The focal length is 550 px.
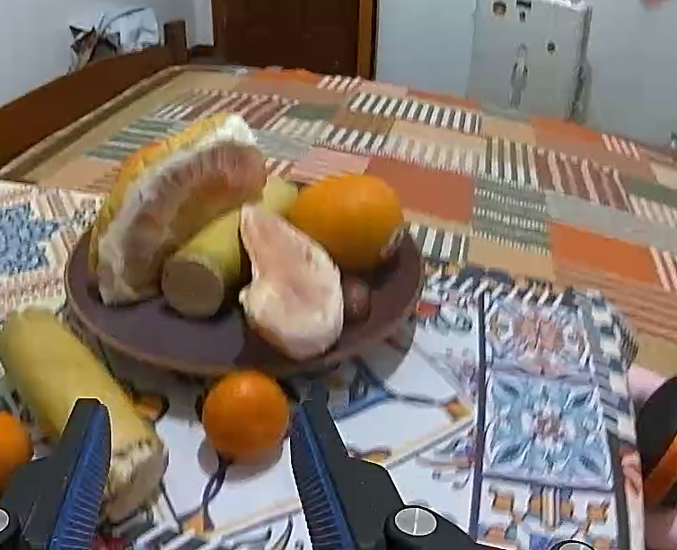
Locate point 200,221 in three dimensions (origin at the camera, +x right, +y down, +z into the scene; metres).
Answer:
(-0.072, -0.029, 0.285)

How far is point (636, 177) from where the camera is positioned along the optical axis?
103.1 cm

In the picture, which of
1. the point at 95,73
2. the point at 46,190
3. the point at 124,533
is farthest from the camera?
the point at 95,73

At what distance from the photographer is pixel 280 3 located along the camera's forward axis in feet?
8.460

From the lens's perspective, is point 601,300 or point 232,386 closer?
point 232,386

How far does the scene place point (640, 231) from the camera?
2.738 feet

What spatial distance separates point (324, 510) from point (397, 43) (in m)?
2.169

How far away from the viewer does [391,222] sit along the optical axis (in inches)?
11.55

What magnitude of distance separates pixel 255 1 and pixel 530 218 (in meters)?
2.320

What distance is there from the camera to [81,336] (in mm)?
264

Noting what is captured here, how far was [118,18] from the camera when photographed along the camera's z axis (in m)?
1.741

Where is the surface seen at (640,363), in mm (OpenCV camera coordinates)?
(360, 97, 575)

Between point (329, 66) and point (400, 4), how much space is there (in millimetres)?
819

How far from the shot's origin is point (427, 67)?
6.732 ft

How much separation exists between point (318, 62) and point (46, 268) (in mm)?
2629

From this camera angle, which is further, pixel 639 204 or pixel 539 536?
pixel 639 204

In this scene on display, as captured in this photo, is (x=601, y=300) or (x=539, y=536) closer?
(x=539, y=536)

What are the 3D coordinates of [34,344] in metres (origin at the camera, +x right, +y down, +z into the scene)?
(-0.124, 0.029, 0.204)

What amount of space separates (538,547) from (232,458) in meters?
0.131

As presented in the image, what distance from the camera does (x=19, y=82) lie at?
1.538 m

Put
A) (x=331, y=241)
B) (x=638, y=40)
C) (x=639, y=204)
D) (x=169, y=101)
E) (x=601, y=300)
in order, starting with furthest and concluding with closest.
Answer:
(x=638, y=40)
(x=169, y=101)
(x=639, y=204)
(x=601, y=300)
(x=331, y=241)

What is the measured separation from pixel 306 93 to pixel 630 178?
28.87 inches

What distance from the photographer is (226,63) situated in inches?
111.39
